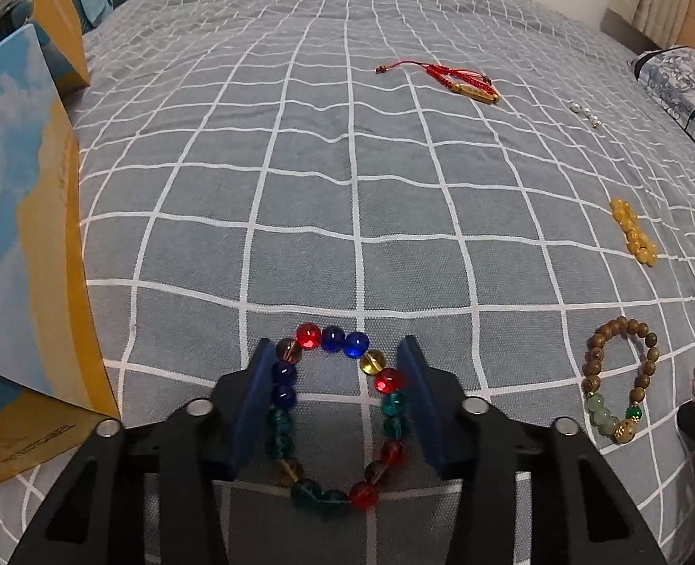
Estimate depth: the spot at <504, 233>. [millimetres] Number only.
149

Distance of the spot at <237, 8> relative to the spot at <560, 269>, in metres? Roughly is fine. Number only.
0.67

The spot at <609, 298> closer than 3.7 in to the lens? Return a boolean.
False

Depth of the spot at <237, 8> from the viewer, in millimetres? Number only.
423

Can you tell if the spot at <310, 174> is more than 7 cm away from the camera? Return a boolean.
True

